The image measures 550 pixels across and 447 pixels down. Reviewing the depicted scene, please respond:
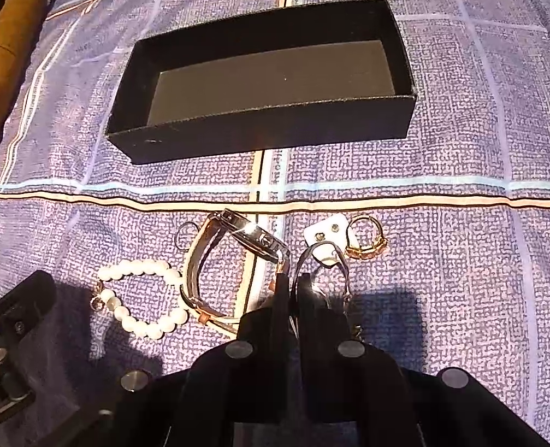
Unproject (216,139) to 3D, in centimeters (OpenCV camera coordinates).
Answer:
(-3.7, -5.2, 20.5)

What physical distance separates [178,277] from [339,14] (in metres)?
0.210

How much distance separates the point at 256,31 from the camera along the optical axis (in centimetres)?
22.2

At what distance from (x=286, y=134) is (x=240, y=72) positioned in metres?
0.083

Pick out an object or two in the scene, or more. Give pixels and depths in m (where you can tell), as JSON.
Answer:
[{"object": "gold ring", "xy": [365, 239]}, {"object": "open black box", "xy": [264, 116], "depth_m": 0.182}, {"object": "pearl bracelet", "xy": [143, 296]}, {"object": "white earring card", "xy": [326, 234], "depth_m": 0.185}, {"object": "small silver ring", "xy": [185, 234]}, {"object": "blue-violet patterned sheet", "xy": [482, 171], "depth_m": 0.174}]

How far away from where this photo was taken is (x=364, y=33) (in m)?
0.219

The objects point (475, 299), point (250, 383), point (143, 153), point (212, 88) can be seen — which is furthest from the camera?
point (212, 88)

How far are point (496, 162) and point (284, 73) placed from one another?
0.533 feet

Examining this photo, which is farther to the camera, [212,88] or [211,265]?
[212,88]

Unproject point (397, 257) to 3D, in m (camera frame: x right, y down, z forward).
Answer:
(0.066, 0.019, 0.174)

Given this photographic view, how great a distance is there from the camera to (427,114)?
0.651 feet

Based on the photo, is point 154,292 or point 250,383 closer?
point 250,383

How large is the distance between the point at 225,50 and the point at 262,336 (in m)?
0.228

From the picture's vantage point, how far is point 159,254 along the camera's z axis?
20.5 cm

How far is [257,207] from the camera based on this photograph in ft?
0.674

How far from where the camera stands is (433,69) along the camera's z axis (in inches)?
8.08

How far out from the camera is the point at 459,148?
0.593 feet

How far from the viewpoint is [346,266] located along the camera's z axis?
0.585 ft
